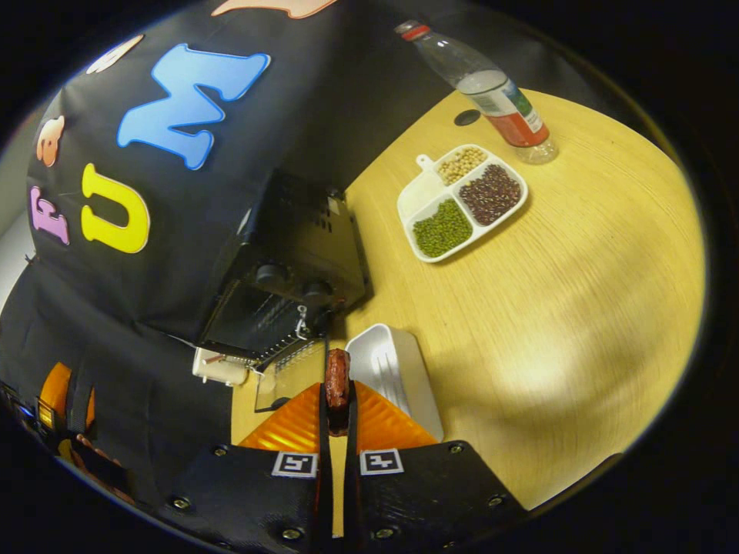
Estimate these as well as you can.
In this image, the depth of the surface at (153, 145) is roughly 30.3 centimeters.
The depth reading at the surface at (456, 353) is 20.1 centimeters.
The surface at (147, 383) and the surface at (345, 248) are 107.1 centimeters apart.
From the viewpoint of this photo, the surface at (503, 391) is 15.2 centimeters away.
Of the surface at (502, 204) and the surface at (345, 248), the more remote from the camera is the surface at (345, 248).
